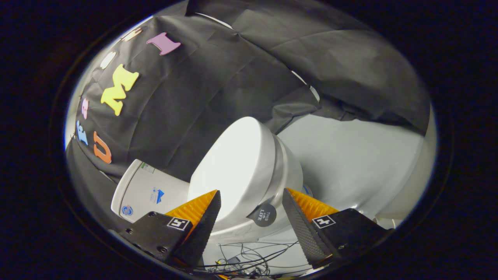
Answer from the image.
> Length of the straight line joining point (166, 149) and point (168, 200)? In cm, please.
66.1 centimetres
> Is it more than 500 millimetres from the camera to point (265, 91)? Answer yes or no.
yes
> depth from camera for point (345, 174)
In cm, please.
Around 40.0 centimetres.
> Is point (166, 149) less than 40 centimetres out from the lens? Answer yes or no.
no
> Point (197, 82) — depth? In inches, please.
Roughly 29.4 inches from the viewpoint.
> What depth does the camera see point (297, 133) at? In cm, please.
Maybe 87.6 centimetres.
